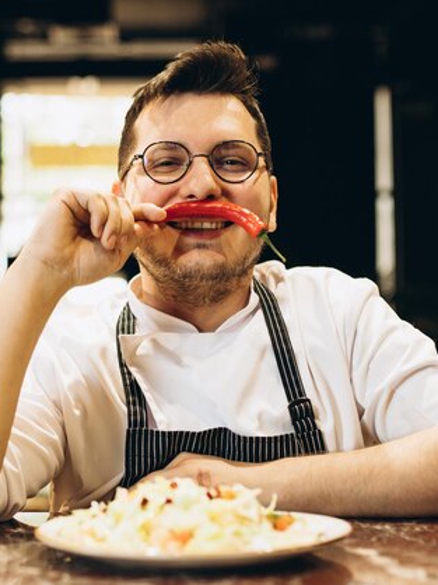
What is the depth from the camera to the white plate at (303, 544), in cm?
91.4
